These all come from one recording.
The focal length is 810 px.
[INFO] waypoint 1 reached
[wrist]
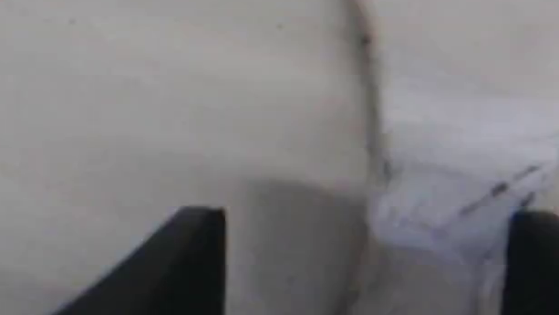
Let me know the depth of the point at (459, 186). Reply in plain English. It's about 5.2 inches away.
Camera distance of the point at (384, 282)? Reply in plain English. The depth is 5.5 inches.
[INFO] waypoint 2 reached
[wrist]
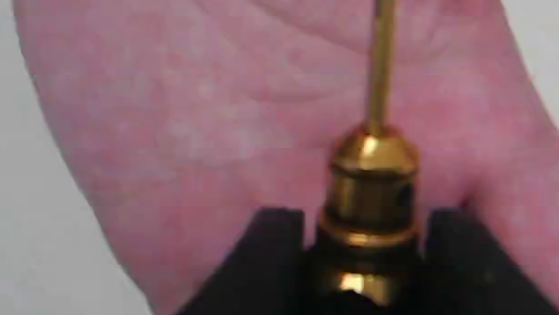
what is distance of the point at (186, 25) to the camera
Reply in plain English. Looks like 5.3 inches.
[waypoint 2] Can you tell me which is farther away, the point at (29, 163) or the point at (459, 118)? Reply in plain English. That's the point at (29, 163).
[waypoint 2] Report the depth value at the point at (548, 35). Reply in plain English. 11.3 inches.
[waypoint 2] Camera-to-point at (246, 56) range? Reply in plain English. It's roughly 5.3 inches from the lens.
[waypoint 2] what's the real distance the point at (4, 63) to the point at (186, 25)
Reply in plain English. About 8.9 inches.
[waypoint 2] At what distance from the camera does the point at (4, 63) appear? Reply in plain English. It's about 13.3 inches away.
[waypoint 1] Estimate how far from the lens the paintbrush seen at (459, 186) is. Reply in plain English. Close to 5.2 inches.
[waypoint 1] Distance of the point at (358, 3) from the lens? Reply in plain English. Somewhere near 5.0 inches.
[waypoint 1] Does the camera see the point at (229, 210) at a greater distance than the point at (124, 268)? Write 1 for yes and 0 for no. 1
